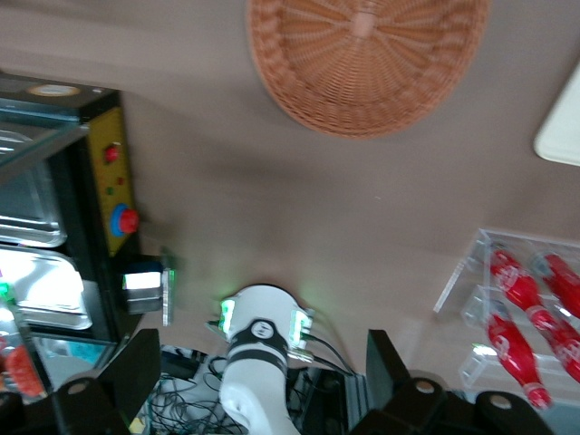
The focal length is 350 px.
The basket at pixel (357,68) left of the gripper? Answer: Nope
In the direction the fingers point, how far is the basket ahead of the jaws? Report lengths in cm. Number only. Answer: 37.6
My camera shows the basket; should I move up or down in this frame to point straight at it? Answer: up
